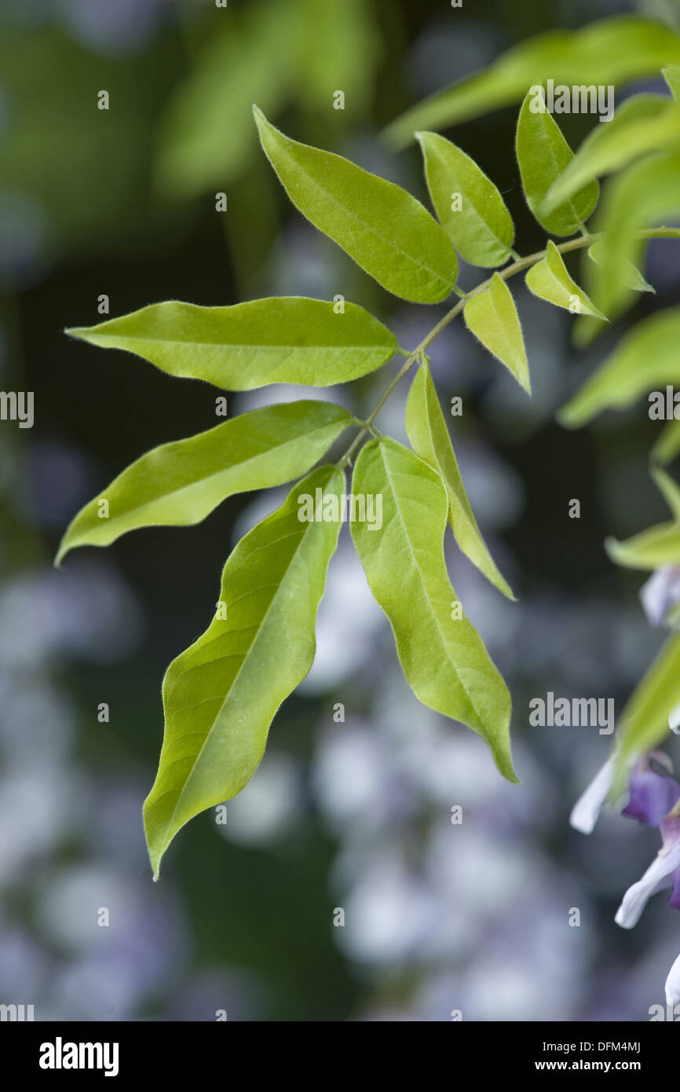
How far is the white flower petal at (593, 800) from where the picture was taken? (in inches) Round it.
9 inches
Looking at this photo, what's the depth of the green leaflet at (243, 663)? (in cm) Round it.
23 centimetres
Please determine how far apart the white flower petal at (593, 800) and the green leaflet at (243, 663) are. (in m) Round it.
0.05 metres
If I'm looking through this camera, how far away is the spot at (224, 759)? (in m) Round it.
0.23 metres
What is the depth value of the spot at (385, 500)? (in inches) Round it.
9 inches
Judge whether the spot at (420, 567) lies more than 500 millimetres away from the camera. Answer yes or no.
No
